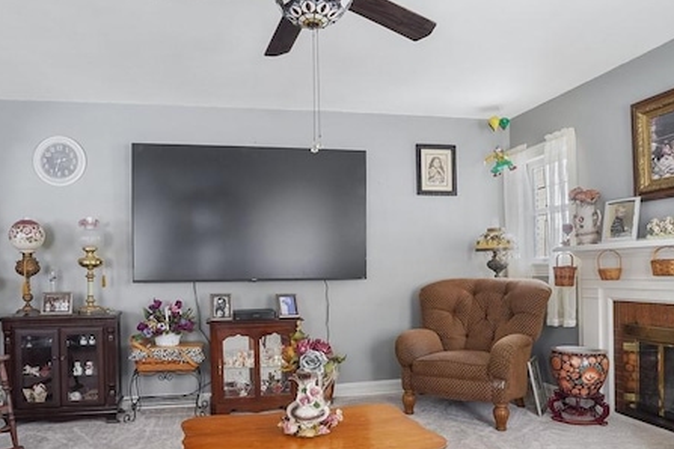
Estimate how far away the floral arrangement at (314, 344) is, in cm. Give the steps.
Edge pixels: (289, 341), (336, 372)
Physical span ≈ 22.1 cm
Span in pixels = √((336 - 289)² + (372 - 341)²) = 56 px
Focal length ≈ 520 px
Depth = focal length · physical span / span in pixels = 520 · 22.1 / 56 = 205.2 cm
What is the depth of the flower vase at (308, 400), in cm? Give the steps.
Edge pixels: (310, 372), (310, 438)
Physical span ≈ 25.1 cm
Span in pixels = 438 - 372 = 66 px
Depth = focal length · physical span / span in pixels = 520 · 25.1 / 66 = 197.8 cm
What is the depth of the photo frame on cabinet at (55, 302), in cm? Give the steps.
Edge pixels: (42, 302), (72, 302)
Physical span ≈ 22.5 cm
Span in pixels = 72 - 42 = 30 px
Depth = focal length · physical span / span in pixels = 520 · 22.5 / 30 = 390.0 cm
